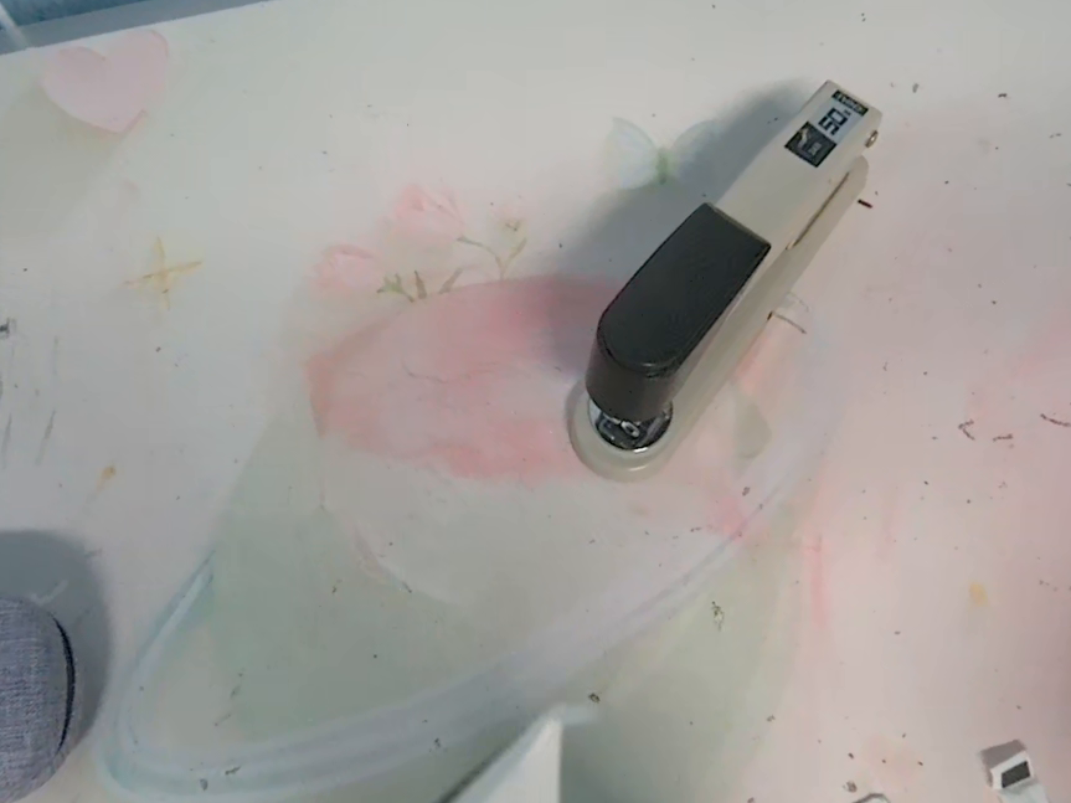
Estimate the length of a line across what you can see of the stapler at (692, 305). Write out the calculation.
True span ≈ 15.0 cm
Edge pixels: (583, 460), (845, 92)
Apparent span = √((845 − 583)² + (460 − 92)²) = 452 px
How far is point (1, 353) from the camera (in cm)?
30.0
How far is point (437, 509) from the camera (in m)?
0.28
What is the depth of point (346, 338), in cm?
30.0
